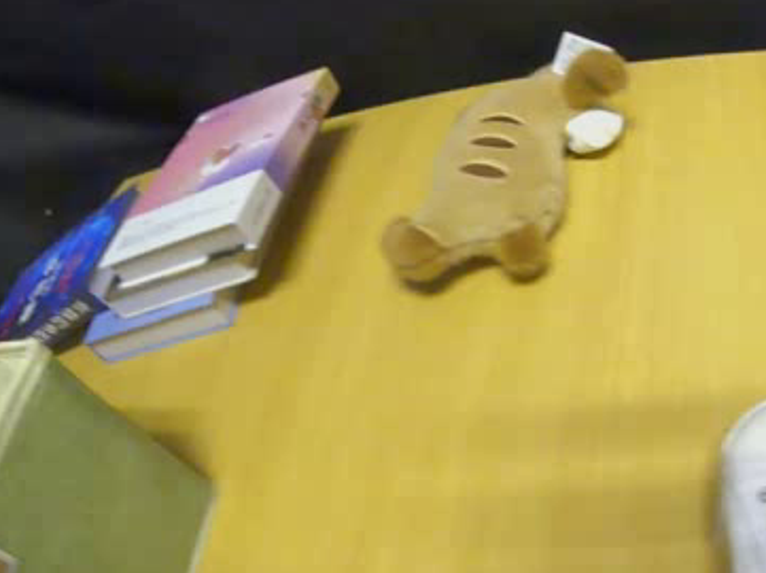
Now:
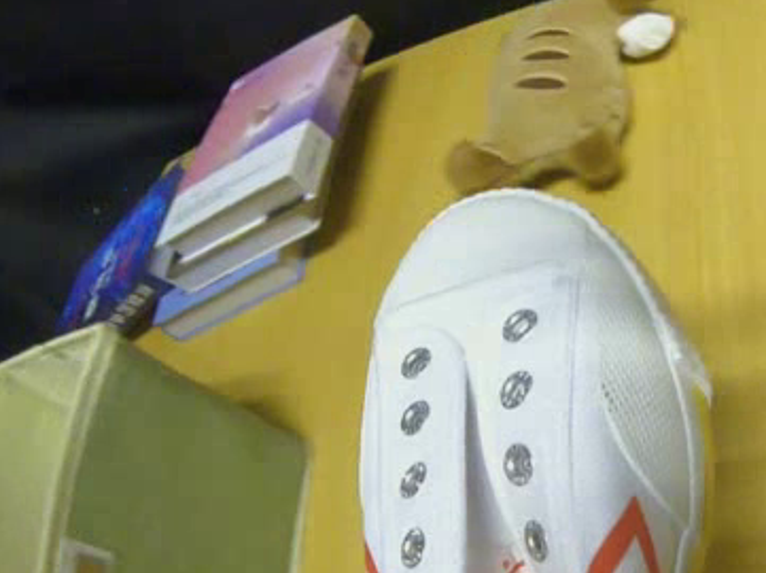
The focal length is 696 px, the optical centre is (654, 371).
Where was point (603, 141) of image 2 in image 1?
[532, 235]
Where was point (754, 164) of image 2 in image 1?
[670, 271]
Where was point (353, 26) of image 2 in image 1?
[321, 79]
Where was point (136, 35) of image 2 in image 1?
[124, 46]
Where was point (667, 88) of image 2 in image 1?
[604, 186]
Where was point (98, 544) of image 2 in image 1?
[3, 546]
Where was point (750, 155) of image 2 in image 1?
[668, 262]
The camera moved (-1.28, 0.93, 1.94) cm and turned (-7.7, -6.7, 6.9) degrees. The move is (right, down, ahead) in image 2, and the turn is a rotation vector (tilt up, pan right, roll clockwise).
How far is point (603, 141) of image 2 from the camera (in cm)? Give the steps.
Same point in image 1: (532, 235)
Lens distortion: too large to triangulate
Estimated depth ≈ 40.8 cm
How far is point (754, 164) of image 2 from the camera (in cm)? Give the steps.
Same point in image 1: (670, 271)
Lens distortion: too large to triangulate
Estimated depth ≈ 40.5 cm
